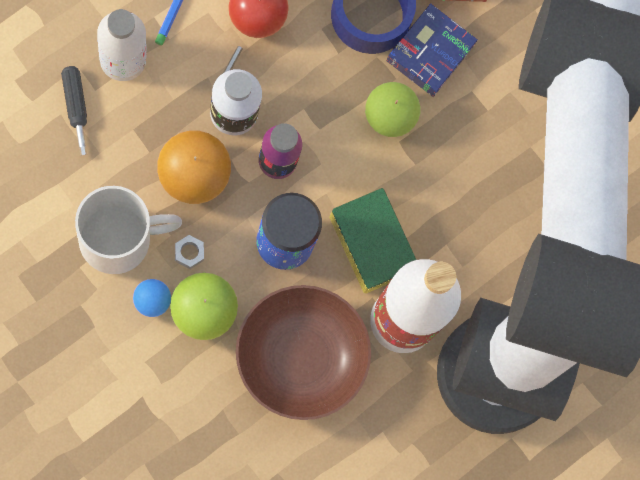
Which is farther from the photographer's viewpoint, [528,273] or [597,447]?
[597,447]

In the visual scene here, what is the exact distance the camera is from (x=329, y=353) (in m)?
2.211

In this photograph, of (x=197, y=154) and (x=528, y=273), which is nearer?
(x=528, y=273)

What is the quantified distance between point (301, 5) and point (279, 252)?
332mm

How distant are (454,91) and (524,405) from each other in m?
0.418

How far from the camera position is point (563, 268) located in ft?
5.746

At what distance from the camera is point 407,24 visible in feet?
7.370

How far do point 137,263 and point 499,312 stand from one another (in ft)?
1.392

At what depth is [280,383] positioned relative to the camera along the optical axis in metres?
2.200

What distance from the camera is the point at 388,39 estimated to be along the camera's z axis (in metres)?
2.241

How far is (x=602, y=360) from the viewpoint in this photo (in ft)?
5.798

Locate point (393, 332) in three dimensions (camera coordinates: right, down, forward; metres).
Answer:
(0.080, 0.101, 2.119)

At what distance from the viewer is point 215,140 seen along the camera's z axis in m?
2.188

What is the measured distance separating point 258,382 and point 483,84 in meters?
0.445

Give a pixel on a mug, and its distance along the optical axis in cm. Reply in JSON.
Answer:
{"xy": [117, 229], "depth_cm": 221.7}

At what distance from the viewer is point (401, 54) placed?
2.262 m

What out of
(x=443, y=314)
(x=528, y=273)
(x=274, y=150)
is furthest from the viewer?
(x=274, y=150)

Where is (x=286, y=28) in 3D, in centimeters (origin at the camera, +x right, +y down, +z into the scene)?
(-3.9, -24.9, 228.3)
